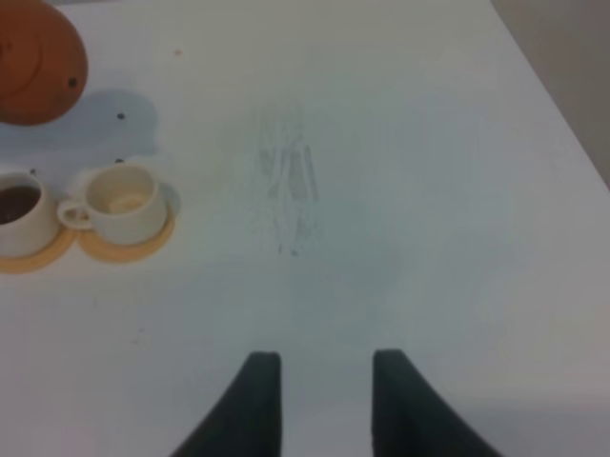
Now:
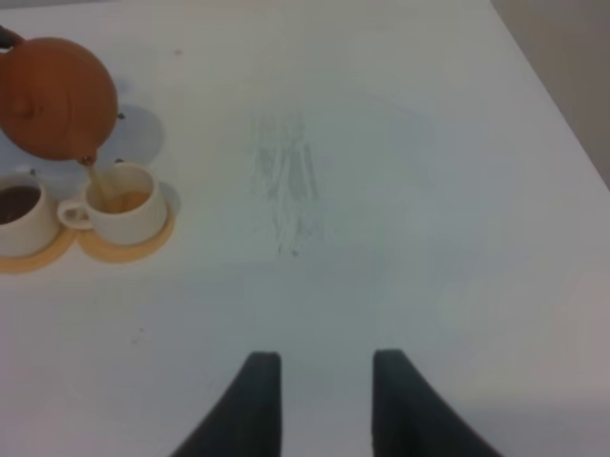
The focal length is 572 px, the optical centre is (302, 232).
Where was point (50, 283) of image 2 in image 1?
[50, 283]
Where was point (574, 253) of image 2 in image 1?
[572, 254]
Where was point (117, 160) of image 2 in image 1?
[117, 160]
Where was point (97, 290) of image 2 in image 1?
[97, 290]
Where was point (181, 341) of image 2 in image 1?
[181, 341]
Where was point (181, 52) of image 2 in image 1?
[181, 52]
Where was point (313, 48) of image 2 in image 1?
[312, 47]
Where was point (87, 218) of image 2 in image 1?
[87, 218]
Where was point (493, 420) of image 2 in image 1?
[491, 420]
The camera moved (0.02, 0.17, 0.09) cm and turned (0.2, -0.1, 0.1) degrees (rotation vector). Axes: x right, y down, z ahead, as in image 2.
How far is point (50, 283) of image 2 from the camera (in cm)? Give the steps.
Match in image 1: (50, 283)
Lens distortion: small
With the camera's turn undone = (50, 283) rotated by (-0.2, 0.1, -0.1) degrees = (51, 285)
Shift in y = 285 - 283 = 2 px, too small to triangulate
Depth by eye ≈ 39.3 cm
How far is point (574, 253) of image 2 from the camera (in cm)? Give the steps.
Match in image 1: (572, 254)
Lens distortion: small
With the camera's turn undone = (572, 254) rotated by (-0.2, 0.1, -0.1) degrees = (573, 256)
Shift in y = 256 - 253 = 3 px, too small to triangulate
Depth by eye ≈ 40.4 cm
